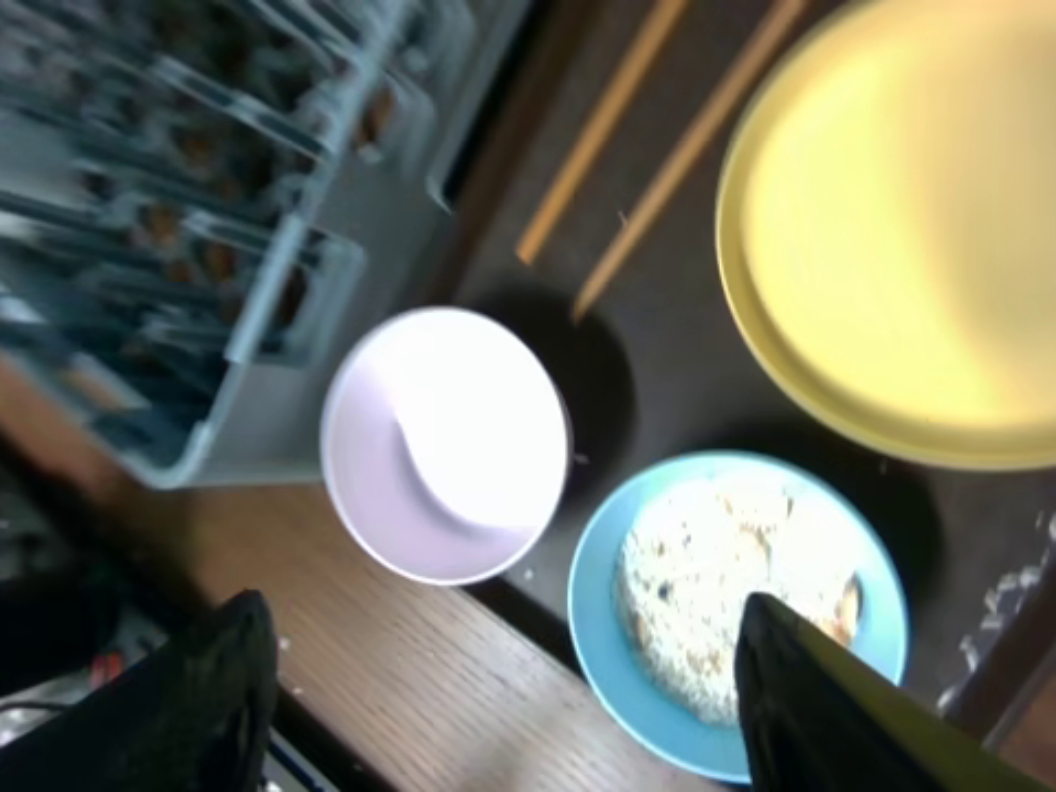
| the white bowl aperture needed (cm) | 11.9 |
